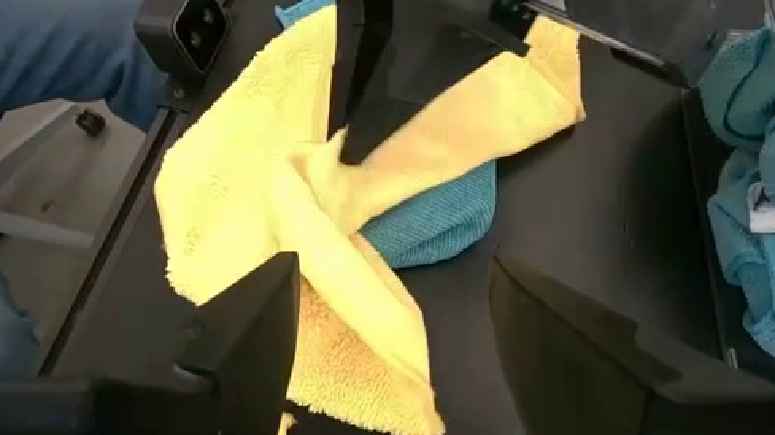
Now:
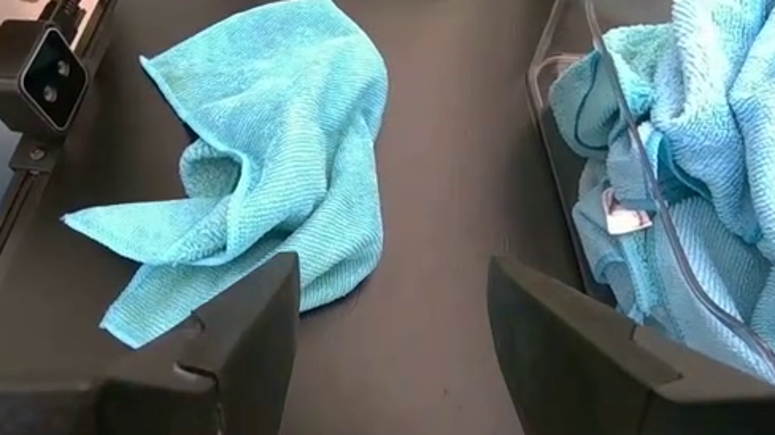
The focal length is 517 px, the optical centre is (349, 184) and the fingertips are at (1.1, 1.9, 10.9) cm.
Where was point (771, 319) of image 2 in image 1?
out of view
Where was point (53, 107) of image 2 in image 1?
[197, 51]
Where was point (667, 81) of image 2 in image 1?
out of view
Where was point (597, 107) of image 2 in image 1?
[759, 91]
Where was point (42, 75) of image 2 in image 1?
[190, 21]
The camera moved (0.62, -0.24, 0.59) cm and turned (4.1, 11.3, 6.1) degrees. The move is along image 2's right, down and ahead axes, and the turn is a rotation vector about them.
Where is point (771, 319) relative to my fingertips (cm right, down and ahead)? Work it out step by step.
In image 1: out of view, so can't triangulate
Estimated depth ~ 18.8 cm
Right of the camera ~ 15.6 cm
Down from the camera ~ 5.0 cm
Offset = (right, down, depth) - fingertips = (15.6, 5.0, 18.8) - (1.1, 1.9, 10.9) = (14.5, 3.1, 7.9) cm
Between the fingers? no
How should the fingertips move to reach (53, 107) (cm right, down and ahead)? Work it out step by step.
In image 1: (197, 51)
Lens distortion: small, but the parallax is too slight for a reliable depth
Estimated depth ~ 27.1 cm
Right of the camera ~ -15.7 cm
Down from the camera ~ -4.1 cm
Offset = (right, down, depth) - fingertips = (-15.7, -4.1, 27.1) - (1.1, 1.9, 10.9) = (-16.8, -6.0, 16.2) cm
Between the fingers? no
